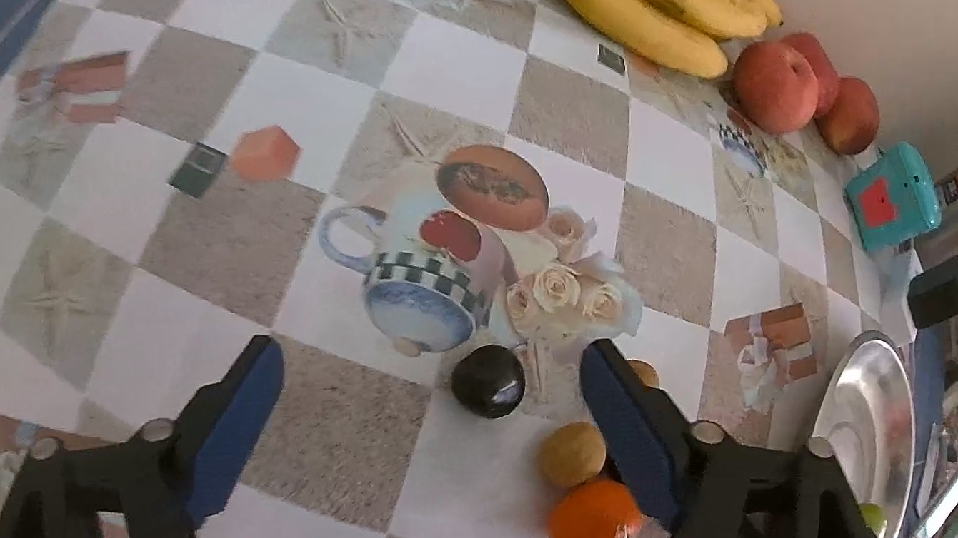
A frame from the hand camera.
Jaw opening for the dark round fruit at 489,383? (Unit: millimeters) 25 mm
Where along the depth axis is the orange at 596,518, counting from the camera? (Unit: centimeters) 12.1 cm
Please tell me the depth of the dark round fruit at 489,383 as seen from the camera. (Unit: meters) 0.144 m
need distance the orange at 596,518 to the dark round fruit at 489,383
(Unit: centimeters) 6.6 cm
